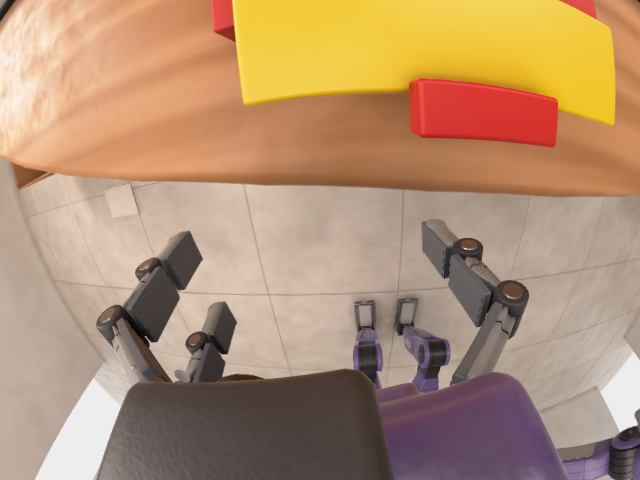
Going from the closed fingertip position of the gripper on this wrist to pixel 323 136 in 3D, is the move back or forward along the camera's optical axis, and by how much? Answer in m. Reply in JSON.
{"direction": "forward", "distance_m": 0.024}

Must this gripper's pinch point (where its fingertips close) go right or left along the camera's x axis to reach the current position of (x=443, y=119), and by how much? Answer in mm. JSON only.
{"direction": "right", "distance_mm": 42}

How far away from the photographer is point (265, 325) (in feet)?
4.398

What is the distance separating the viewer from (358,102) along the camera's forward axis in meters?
0.164

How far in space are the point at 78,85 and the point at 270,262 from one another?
1.024 meters

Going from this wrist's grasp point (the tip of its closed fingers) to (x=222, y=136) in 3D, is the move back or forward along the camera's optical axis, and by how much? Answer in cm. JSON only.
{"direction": "forward", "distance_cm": 2.8}

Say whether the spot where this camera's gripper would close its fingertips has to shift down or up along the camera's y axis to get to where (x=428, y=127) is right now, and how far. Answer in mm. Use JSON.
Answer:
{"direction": "up", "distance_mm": 47}

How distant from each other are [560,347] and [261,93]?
241.1 cm

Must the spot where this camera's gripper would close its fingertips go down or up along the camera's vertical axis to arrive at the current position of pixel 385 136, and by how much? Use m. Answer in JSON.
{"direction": "up", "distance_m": 0.084}

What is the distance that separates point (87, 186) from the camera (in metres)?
1.042

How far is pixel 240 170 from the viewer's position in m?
0.194

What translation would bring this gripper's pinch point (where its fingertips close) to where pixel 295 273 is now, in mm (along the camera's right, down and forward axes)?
(-104, 135, 1011)

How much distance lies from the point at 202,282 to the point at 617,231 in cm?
242.5

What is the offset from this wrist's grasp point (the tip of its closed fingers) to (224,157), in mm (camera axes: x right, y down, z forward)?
(-70, -75, 36)

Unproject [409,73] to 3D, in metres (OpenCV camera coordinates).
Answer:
(0.031, -0.058, 0.077)

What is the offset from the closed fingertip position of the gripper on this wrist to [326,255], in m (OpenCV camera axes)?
(0.030, 0.053, 0.955)

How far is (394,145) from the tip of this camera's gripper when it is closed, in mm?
99

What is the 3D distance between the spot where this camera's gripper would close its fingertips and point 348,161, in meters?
0.078

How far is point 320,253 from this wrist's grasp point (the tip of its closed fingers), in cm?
95.4

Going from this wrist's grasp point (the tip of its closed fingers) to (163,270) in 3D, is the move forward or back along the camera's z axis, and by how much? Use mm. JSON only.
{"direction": "back", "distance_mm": 46}
